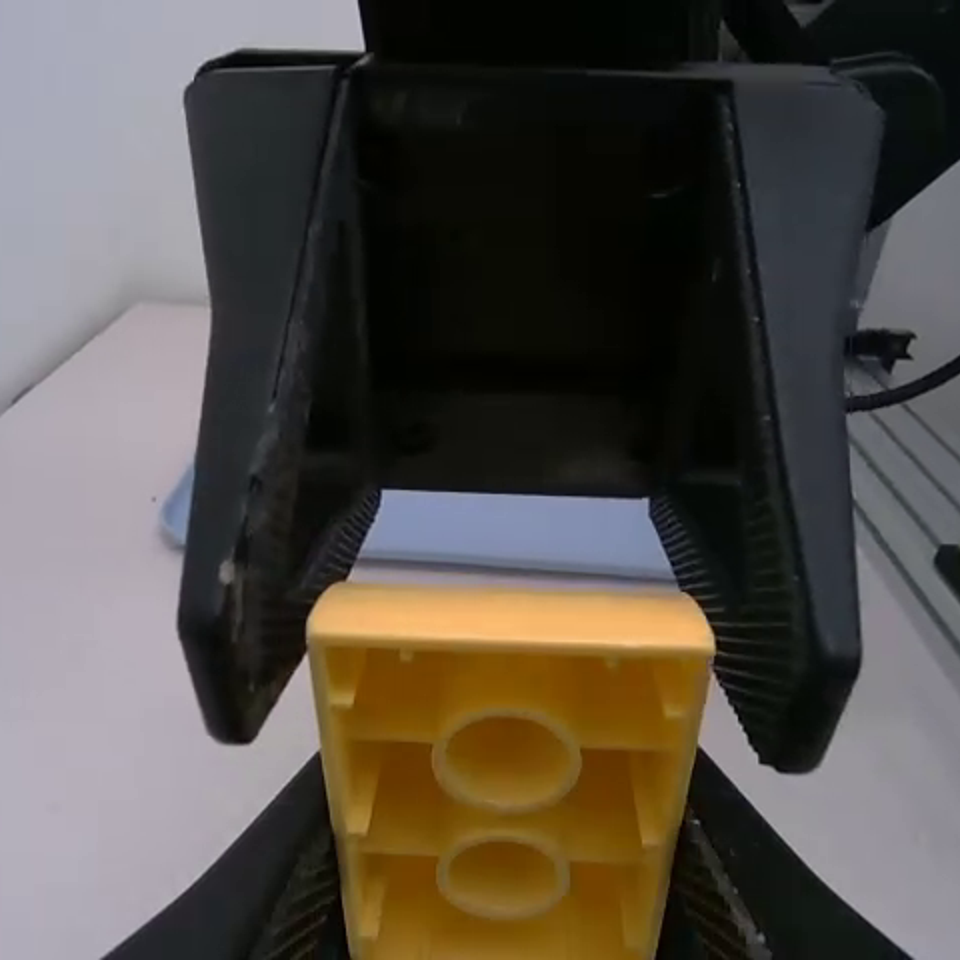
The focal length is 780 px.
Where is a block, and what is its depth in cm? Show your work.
Pixel: (511, 731)
Edge pixels: (325, 772), (689, 772)
Apparent span = 689 - 325 = 364 px
Actual span ≈ 3.0 cm
Distance = focal length × actual span / apparent span = 780 × 3.0 / 364 = 6.4 cm
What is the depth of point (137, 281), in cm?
86.7
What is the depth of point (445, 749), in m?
0.06
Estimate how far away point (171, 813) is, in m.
0.34
